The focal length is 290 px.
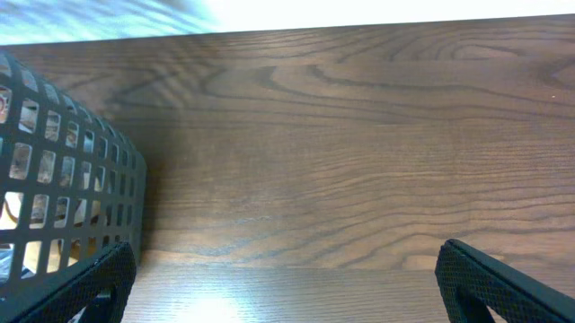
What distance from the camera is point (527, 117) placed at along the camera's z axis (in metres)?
0.39

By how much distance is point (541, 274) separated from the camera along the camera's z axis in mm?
348

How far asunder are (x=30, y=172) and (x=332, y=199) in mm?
313

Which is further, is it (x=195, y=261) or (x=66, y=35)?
(x=66, y=35)

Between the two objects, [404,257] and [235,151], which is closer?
[404,257]

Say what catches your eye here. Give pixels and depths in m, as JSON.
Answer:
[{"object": "basket", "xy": [54, 179], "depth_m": 0.243}]

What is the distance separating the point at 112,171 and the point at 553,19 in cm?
62.7

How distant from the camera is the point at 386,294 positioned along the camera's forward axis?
360mm

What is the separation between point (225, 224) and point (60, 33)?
417 millimetres

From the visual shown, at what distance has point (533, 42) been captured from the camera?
0.41 m

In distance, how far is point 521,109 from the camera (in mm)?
391

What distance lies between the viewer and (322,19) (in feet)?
1.42

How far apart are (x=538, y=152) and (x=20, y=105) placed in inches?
21.87

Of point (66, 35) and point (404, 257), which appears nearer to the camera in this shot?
point (404, 257)

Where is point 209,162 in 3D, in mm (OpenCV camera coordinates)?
(-108, 4, 420)

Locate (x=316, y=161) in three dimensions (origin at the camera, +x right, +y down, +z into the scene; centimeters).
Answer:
(4.4, 0.2, 40.5)

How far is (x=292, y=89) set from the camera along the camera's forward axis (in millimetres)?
431

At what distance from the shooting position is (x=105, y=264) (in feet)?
0.27
